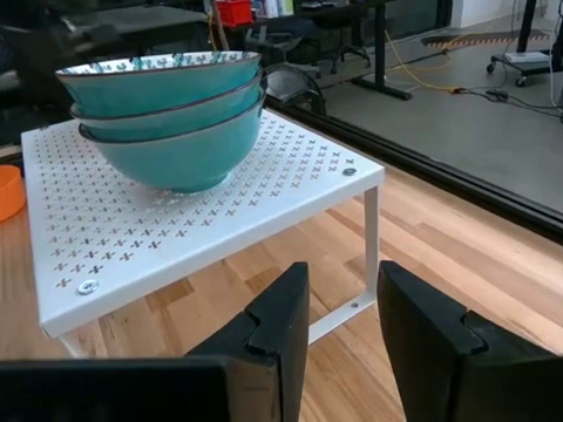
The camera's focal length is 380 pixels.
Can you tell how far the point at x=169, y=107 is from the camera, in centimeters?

20.6

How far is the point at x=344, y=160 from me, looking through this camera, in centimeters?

28.1

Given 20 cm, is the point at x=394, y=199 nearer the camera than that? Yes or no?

No.

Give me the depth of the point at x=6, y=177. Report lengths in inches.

23.4

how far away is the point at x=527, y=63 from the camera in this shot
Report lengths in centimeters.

298.3

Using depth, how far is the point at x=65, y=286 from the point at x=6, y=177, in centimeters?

50.0

